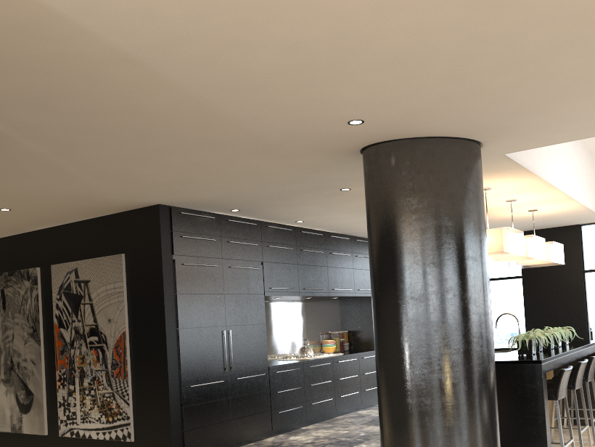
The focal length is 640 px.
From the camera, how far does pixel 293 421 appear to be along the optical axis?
7510mm

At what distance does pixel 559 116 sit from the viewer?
4217 millimetres

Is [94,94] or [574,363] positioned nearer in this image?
[94,94]

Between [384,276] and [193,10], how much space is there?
2.42 metres

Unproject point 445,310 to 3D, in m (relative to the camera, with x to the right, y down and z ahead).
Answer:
(1.01, 0.59, 4.33)

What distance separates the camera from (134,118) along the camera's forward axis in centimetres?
380

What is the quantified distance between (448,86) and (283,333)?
5751 millimetres

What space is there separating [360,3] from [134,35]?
0.94m

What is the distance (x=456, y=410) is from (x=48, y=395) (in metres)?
4.79

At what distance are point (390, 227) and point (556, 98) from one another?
4.30 feet

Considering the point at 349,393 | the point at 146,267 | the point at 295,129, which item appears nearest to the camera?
the point at 295,129

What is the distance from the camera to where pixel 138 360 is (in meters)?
6.23

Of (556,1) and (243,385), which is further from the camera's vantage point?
(243,385)

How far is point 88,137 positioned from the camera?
161 inches

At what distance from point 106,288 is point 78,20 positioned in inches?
170

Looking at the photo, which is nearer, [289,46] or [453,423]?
[289,46]

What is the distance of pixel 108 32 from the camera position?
8.98 ft

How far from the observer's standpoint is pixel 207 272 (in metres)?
6.65

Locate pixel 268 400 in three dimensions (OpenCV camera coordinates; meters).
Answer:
(-0.34, 2.01, 7.16)

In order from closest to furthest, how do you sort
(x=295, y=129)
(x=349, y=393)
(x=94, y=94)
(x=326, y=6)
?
(x=326, y=6) → (x=94, y=94) → (x=295, y=129) → (x=349, y=393)

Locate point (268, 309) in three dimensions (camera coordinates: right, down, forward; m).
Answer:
(-0.40, 1.15, 8.55)

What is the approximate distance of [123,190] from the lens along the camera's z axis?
562 centimetres

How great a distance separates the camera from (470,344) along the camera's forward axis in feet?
14.3
